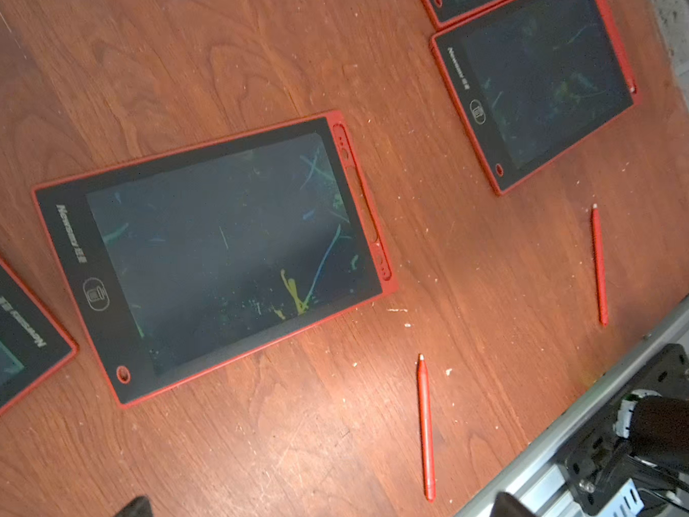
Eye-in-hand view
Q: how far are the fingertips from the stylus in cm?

21.9 cm

